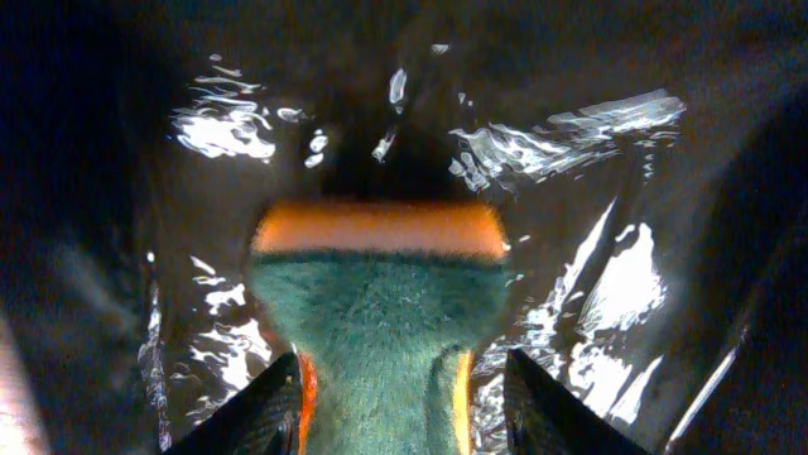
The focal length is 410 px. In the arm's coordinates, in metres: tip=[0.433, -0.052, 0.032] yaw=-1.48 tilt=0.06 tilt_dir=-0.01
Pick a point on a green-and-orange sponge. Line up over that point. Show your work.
Green-and-orange sponge: pixel (380, 303)
Going straight down, the gripper lands at: (402, 373)
Gap right in the picture ≈ -0.004 m
Gap up in the picture ≈ 0.018 m
Picture right, in the arm's axes = (cos(yaw), sin(yaw)) = (cos(-1.48), sin(-1.48)) = (0.091, -0.996)
Picture up, in the arm's axes = (-sin(yaw), cos(yaw)) = (0.996, 0.091)
Move = gap right · picture right + gap up · picture up = -0.004 · (0.091, -0.996) + 0.018 · (0.996, 0.091) = (0.018, 0.006) m
Goal = tip + move = (0.433, -0.052) + (0.018, 0.006) = (0.451, -0.046) m
Distance to move = √(0.018² + 0.006²) = 0.019 m
Lined up to begin with (within 0.02 m)? 0.019 < 0.02, so yes
